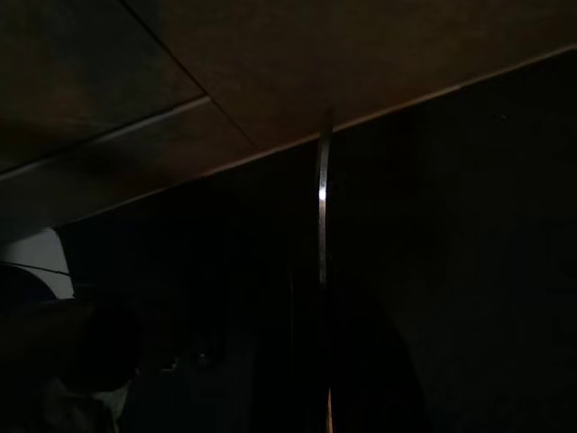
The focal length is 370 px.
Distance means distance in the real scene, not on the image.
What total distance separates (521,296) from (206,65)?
60.2 centimetres

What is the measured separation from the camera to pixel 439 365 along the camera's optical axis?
0.582 metres

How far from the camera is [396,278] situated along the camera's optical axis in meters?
0.613

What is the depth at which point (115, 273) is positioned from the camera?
726 millimetres

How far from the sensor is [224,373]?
2.164ft

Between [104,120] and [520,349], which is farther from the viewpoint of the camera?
[520,349]

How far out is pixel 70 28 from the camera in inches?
9.33

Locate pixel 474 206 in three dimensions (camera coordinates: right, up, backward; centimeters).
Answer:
(31.7, 0.6, -61.0)

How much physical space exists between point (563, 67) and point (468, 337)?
480 millimetres

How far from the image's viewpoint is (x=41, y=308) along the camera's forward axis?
1.039ft

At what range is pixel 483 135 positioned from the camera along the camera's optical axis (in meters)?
0.606

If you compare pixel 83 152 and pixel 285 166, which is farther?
pixel 285 166

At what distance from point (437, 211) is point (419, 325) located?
19.4cm

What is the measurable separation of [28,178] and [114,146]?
12.5 cm

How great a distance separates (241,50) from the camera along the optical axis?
1.016 ft

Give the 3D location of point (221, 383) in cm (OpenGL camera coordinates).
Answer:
(-12.1, -31.8, -65.8)

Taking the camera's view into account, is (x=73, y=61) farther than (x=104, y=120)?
No
